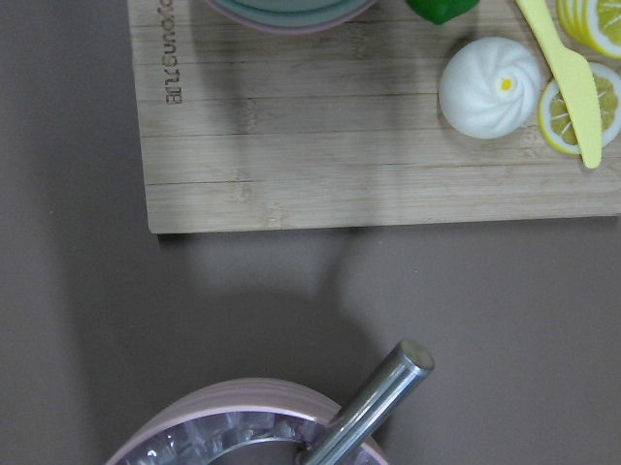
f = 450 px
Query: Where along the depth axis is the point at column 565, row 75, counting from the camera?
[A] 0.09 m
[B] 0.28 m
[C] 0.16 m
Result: [B] 0.28 m
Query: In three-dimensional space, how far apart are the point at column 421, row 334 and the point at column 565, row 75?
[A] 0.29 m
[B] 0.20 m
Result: [B] 0.20 m
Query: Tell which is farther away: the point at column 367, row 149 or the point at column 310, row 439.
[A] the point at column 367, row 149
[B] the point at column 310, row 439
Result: [A] the point at column 367, row 149
